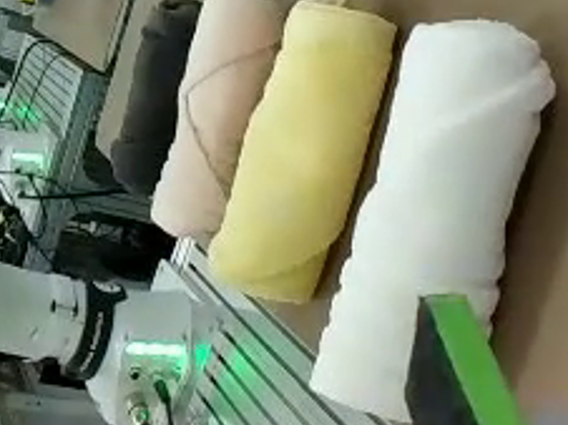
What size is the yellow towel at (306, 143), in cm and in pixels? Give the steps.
Real size: about 20.7 cm
Edge pixels: (259, 295), (348, 9)
Size in the image = sqrt((348 - 259)^2 + (295 - 9)^2) = 300 px
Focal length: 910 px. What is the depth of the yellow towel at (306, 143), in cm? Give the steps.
Depth = focal length * real size / size in the image = 910 * 20.7 / 300 = 62.8 cm
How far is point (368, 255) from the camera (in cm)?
46.8
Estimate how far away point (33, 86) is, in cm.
266.4
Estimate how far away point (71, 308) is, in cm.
109.5
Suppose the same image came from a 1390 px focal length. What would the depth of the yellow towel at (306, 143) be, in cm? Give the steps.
Depth = focal length * real size / size in the image = 1390 * 20.7 / 300 = 95.9 cm
